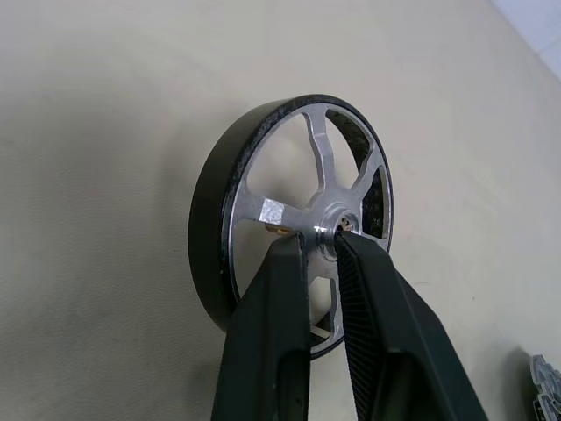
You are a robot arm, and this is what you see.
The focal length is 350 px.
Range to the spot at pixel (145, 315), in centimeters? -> 10.1
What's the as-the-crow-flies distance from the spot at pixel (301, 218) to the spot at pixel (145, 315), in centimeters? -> 5.4
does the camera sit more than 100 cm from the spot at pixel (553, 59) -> No
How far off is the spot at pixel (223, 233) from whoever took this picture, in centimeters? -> 8.0
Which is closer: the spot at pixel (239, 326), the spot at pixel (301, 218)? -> spot at pixel (239, 326)
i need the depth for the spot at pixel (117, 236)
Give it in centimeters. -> 10.3
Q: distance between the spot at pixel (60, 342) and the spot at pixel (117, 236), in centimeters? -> 3.2
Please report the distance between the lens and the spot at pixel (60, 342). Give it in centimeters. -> 9.0
